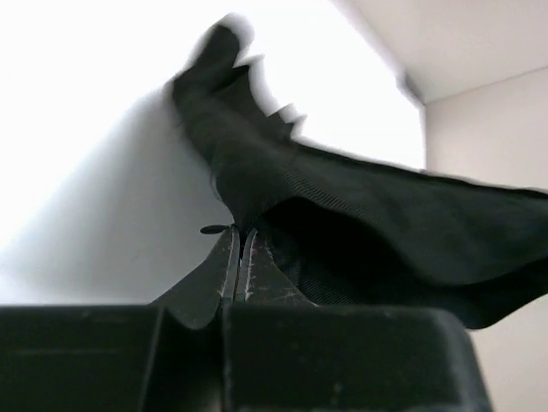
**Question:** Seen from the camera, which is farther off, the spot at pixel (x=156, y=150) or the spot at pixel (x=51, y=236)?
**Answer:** the spot at pixel (x=156, y=150)

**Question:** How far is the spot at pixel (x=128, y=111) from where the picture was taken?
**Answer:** 35.5 cm

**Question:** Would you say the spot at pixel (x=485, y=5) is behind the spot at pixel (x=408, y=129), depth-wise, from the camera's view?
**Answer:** no

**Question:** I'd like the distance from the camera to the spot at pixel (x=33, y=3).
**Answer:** 30.2 cm

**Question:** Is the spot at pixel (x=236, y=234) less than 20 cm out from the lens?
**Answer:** yes

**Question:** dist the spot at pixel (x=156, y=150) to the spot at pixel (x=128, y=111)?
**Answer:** 4.4 cm

